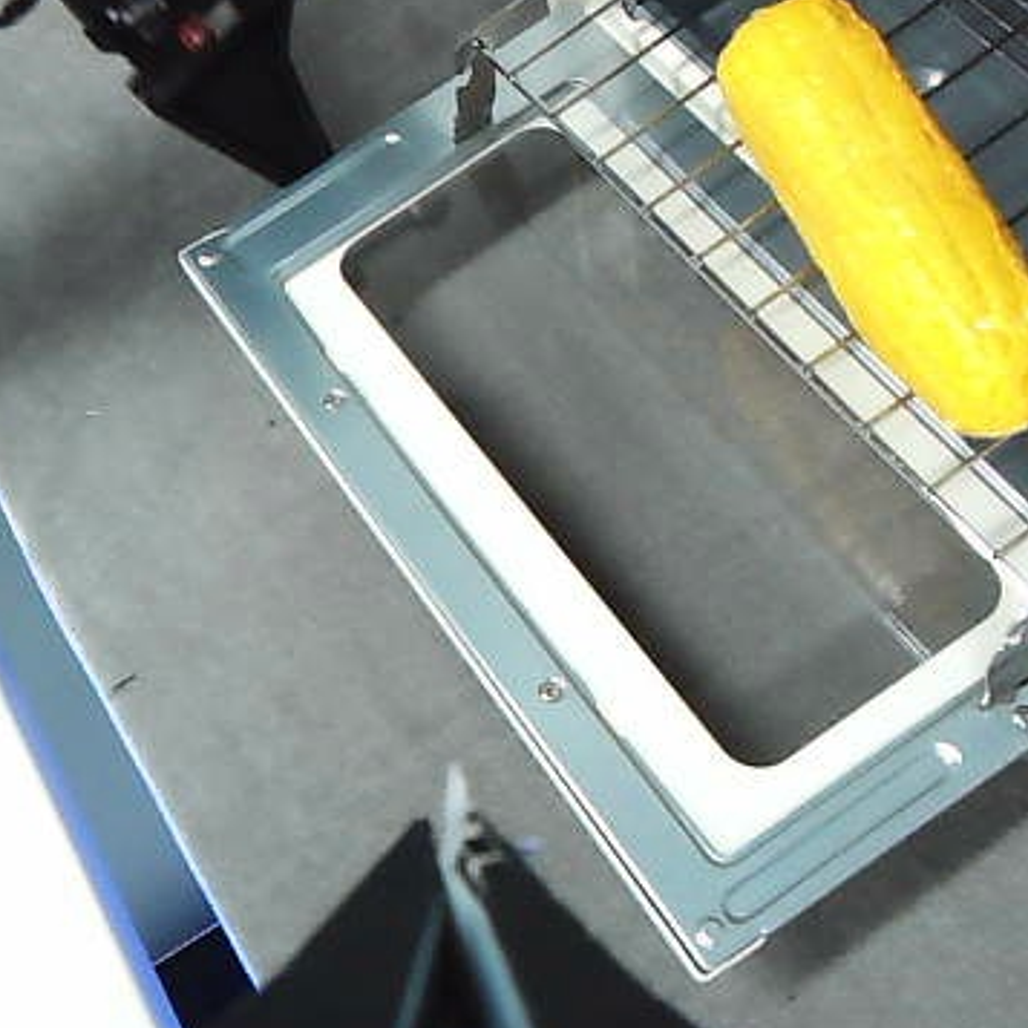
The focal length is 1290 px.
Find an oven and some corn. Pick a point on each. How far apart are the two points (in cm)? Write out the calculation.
Oven: at (773, 611), depth ≈ 39.6 cm
Corn: at (928, 272), depth ≈ 30.1 cm
Offset across the image ≈ 8.0 cm
Depth offset = 39.6 - 30.1 = 9.5 cm
Distance = √(offset across the image² + depth offset²) = √(8.0² + 9.5²) = 12.4 cm
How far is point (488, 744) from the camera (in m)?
0.398
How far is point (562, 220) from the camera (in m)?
0.467
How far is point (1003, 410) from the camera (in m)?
0.301
